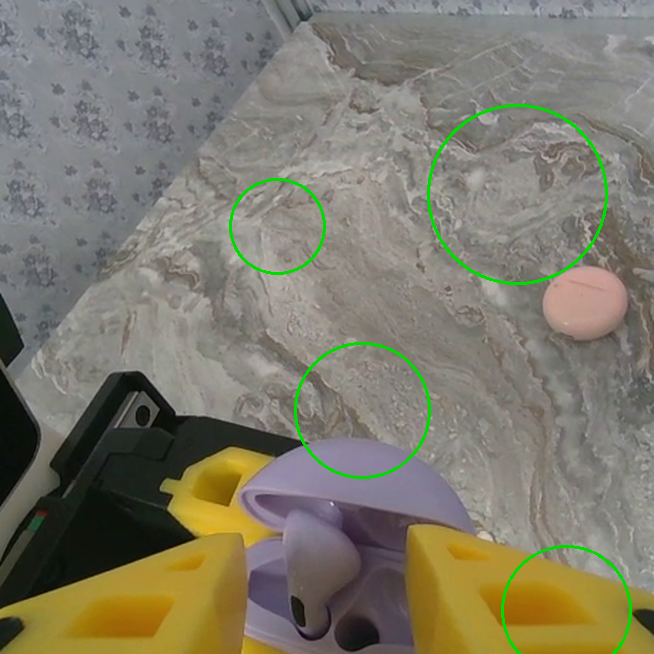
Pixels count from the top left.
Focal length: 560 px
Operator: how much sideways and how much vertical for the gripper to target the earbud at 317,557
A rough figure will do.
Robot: left by 0 centimetres; down by 1 centimetre
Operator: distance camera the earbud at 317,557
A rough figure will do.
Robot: about 11 centimetres
